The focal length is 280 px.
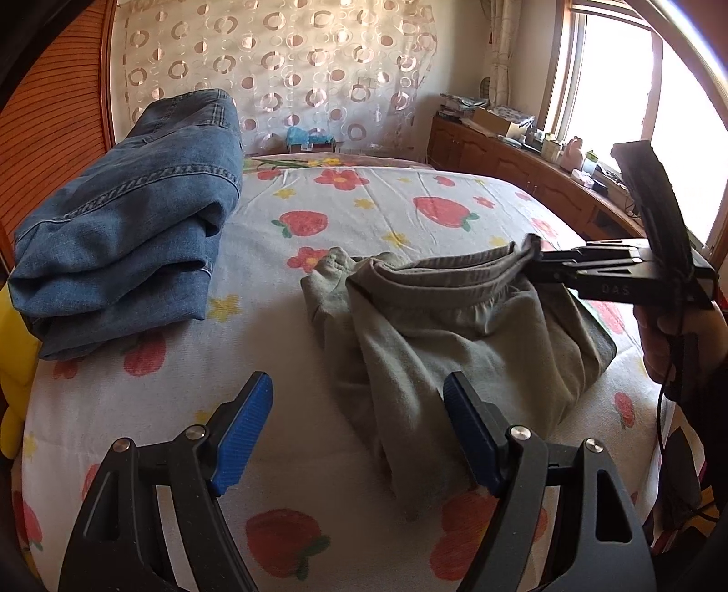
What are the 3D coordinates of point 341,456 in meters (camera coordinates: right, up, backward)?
(-0.007, -0.065, -0.110)

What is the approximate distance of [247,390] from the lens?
9.5 centimetres

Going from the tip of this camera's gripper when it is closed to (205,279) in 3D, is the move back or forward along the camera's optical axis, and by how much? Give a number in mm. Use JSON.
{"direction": "forward", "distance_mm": 22}

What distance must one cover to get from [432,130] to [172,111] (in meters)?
2.03

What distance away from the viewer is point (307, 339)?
153 millimetres

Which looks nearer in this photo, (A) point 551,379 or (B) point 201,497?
(B) point 201,497

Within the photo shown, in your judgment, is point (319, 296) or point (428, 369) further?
point (319, 296)

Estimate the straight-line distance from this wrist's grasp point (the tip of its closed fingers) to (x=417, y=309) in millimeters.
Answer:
46

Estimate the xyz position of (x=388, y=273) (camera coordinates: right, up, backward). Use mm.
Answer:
(16, 16, -135)

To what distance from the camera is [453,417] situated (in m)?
0.10

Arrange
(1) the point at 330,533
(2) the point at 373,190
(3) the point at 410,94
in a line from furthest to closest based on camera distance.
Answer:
(3) the point at 410,94
(2) the point at 373,190
(1) the point at 330,533

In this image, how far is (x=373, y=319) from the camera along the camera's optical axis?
13.0cm

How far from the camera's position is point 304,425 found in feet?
0.39

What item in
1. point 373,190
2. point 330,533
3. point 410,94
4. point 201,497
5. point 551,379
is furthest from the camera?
point 410,94

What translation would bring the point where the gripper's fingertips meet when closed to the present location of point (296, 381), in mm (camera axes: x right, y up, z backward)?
(-29, -2, -3)

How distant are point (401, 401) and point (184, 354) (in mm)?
117

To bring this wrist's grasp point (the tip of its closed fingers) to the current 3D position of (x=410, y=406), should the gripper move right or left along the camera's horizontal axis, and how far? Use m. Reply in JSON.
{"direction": "right", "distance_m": 0.021}

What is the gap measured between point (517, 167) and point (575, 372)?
4.888 ft

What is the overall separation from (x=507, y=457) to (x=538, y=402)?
6.9 centimetres

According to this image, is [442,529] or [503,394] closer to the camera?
[442,529]

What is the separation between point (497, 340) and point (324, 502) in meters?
0.12

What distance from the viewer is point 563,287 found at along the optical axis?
0.16 metres

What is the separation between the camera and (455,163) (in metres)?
1.62

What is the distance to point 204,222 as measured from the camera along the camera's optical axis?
5.44 inches

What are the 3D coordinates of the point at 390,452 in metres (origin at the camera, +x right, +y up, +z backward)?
(0.013, -0.057, -0.099)

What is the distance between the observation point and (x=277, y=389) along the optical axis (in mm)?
129

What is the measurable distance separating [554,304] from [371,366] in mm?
140
